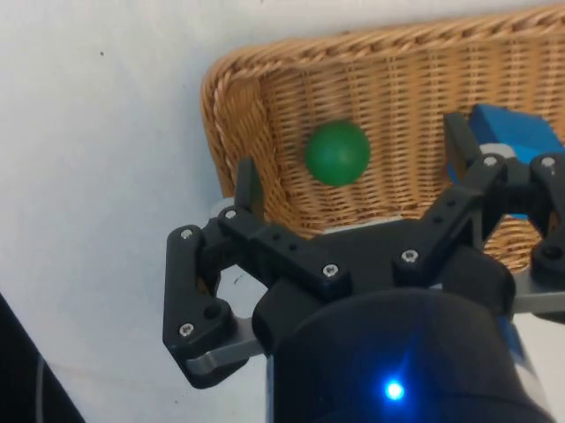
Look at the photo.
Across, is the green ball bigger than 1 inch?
yes

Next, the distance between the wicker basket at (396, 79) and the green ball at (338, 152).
2.4 inches

